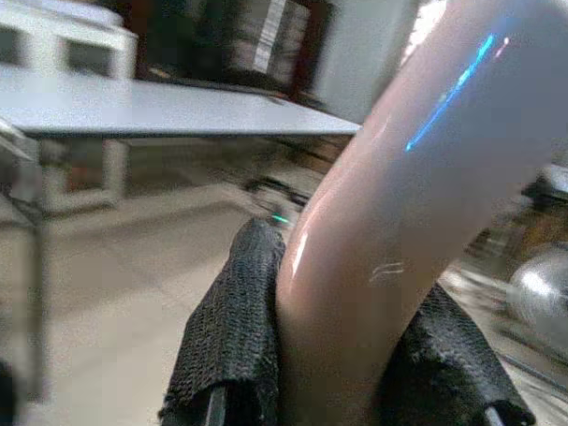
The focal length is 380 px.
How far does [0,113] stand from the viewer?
0.654 metres

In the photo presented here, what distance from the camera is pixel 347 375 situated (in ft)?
0.199

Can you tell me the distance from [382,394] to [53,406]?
1.052 meters

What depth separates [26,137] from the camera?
2.089 feet

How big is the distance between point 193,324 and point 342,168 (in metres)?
0.038

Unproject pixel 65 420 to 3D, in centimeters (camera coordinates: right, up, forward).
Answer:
(-48.7, -46.4, 84.6)

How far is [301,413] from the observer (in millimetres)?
65

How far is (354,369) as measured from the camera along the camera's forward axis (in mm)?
60

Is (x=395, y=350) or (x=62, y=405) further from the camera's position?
(x=62, y=405)

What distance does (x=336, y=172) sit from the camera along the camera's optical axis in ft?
0.209

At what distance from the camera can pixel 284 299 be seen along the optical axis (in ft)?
0.201

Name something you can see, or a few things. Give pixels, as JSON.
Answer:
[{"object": "pink dustpan handle", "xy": [422, 175]}]

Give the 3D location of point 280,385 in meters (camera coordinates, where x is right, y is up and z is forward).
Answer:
(-0.001, -0.029, 0.064)

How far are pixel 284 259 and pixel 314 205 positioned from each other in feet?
0.035

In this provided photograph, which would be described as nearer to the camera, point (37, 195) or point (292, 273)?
point (292, 273)

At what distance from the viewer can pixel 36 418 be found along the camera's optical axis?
84.1 centimetres

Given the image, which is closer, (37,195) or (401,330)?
(401,330)
